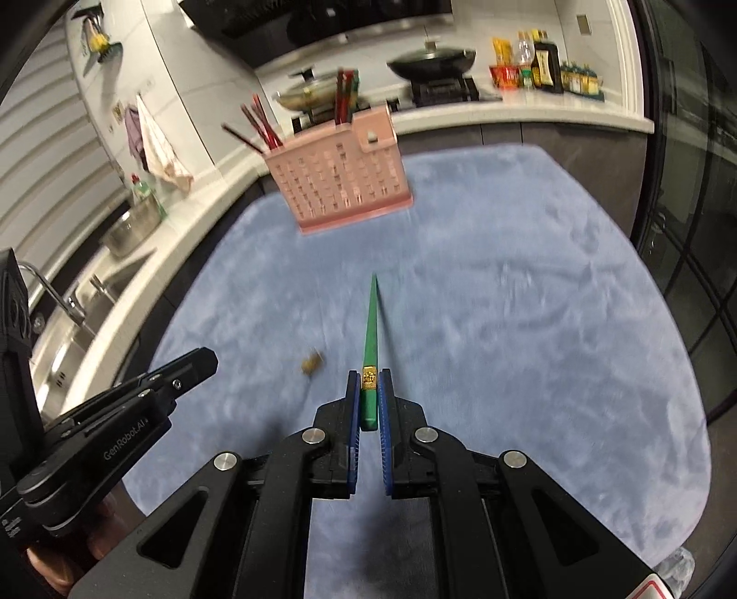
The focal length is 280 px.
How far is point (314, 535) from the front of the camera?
16.1cm

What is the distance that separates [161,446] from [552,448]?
40.4 centimetres

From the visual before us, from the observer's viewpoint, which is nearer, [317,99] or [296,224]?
[296,224]

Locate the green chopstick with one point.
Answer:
(371, 331)

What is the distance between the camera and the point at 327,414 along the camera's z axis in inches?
3.66

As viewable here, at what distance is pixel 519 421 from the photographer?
177 mm

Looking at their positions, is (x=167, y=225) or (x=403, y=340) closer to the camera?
(x=403, y=340)

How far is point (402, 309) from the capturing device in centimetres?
27.9

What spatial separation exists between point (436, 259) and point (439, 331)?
97 millimetres

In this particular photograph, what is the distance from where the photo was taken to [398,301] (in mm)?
289

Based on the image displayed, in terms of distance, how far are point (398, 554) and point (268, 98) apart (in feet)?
5.115

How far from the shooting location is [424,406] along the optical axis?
0.210 m

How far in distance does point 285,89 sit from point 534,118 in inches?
42.52

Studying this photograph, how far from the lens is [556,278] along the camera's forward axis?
0.243 m

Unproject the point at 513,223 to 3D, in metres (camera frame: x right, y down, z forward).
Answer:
(0.179, -0.108, 0.315)

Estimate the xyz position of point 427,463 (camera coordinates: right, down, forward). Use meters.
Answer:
(0.016, 0.043, 0.071)

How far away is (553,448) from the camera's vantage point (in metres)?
0.154

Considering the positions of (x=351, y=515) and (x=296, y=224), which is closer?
(x=351, y=515)
